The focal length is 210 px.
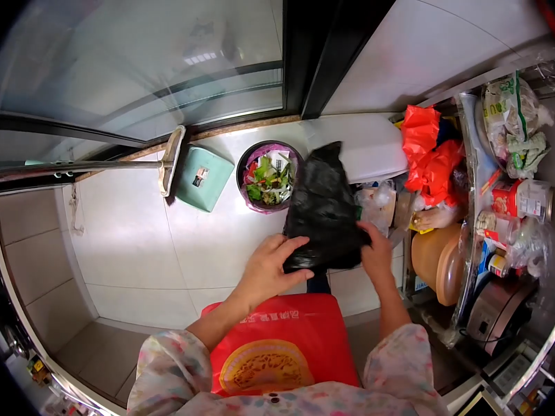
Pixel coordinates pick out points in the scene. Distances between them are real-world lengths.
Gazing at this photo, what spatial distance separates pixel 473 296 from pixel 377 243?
631mm

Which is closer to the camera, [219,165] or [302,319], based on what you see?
[302,319]

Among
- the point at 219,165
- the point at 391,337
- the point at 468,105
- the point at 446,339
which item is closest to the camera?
the point at 391,337

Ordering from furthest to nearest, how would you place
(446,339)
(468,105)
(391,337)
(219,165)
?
(219,165) → (446,339) → (468,105) → (391,337)

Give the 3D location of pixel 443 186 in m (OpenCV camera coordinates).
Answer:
(0.650, -0.080, 0.649)

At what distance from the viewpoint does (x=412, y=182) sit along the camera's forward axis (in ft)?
2.113

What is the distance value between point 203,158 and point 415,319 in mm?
1287

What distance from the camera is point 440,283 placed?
2.090ft

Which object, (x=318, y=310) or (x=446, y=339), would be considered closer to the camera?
(x=318, y=310)

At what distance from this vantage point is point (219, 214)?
1015mm

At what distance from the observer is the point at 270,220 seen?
1.052 meters

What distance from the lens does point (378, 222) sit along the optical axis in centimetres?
77.3

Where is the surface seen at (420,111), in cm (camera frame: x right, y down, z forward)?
(52.2, -35.1, 59.5)

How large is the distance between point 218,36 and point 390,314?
1.084 meters

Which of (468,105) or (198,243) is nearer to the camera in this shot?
(468,105)

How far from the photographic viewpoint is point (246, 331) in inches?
17.72

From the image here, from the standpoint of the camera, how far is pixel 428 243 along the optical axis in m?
0.754

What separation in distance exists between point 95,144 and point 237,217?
0.806m

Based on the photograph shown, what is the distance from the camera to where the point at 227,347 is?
0.423 meters

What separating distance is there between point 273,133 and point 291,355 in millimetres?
861

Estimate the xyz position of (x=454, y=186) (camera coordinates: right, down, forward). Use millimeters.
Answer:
(767, -85, 691)

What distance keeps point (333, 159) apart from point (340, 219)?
0.455 feet

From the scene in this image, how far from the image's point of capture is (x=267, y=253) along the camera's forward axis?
1.090 feet
